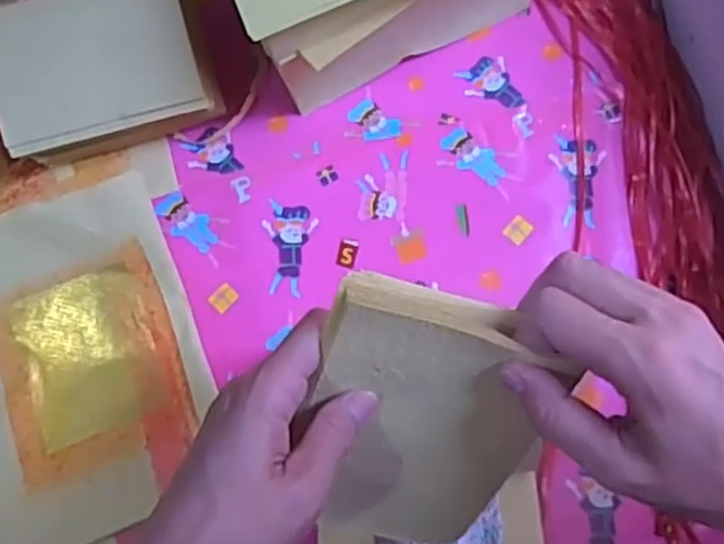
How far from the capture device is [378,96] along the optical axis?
653 millimetres

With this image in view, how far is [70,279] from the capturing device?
537 mm

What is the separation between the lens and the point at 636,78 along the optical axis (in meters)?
0.62

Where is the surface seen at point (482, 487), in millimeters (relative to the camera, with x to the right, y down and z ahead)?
(60, 107, 393)

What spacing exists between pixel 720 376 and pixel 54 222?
43.4 centimetres

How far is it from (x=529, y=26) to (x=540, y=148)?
0.382 feet

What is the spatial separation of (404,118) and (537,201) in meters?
0.14

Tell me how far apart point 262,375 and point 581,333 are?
0.13 metres

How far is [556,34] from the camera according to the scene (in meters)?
0.66

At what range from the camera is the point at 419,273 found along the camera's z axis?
0.63m

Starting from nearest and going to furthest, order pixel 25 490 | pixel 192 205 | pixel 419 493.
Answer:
pixel 419 493
pixel 25 490
pixel 192 205

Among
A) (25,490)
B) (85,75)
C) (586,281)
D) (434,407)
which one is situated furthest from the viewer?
(85,75)

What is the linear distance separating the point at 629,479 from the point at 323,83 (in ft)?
1.44

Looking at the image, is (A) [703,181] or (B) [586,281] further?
(A) [703,181]

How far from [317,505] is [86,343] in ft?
0.93

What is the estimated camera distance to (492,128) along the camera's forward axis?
640 millimetres

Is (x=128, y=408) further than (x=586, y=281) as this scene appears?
Yes

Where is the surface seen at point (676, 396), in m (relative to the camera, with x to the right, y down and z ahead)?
(0.116, 0.045, 0.285)

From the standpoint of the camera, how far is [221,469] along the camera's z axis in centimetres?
31.0

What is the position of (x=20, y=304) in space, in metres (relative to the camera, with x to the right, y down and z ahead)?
(-0.241, 0.021, 0.534)

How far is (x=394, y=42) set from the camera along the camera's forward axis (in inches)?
24.59

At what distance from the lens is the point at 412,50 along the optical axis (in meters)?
0.64

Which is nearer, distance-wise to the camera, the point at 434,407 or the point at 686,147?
the point at 434,407
